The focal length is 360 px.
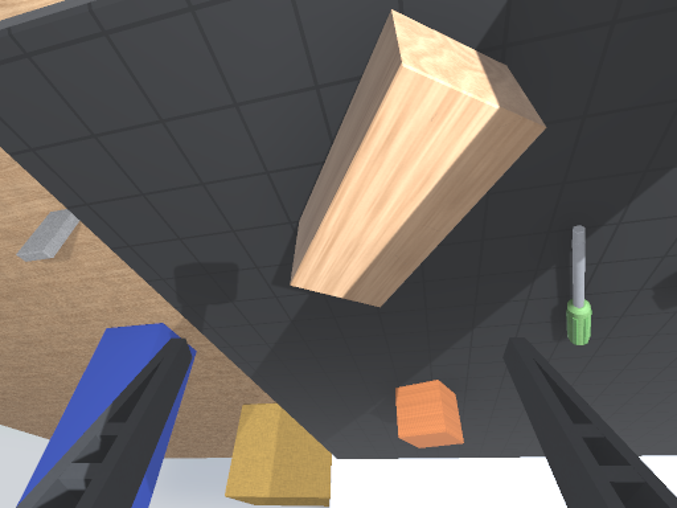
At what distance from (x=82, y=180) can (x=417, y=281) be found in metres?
0.21

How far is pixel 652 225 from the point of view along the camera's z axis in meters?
0.20

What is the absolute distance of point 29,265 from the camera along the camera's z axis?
1.55m

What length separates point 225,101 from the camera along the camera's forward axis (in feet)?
0.51

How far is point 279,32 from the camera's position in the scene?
0.442 feet

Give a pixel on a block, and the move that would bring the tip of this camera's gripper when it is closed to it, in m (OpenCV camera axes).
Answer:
(409,162), offset (0.022, -0.060, 0.013)

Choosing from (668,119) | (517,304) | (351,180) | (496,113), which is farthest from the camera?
(517,304)

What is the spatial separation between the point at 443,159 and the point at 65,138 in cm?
17.8

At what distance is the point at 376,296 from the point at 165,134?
0.13 meters

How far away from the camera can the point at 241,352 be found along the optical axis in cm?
35.2

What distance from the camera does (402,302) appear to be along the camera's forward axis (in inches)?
10.78

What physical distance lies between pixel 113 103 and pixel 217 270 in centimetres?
12.2

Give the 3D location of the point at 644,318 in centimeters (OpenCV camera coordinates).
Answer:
(24.0, 5.0, 28.0)

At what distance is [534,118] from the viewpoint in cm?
11.2

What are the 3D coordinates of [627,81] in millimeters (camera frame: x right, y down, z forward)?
(117, -70, 144)

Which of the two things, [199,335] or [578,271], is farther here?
[199,335]

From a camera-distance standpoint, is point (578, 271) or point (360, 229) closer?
point (360, 229)

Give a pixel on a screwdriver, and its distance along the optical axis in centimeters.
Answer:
(578, 306), 25.1 centimeters

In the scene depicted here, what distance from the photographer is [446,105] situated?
0.348 feet
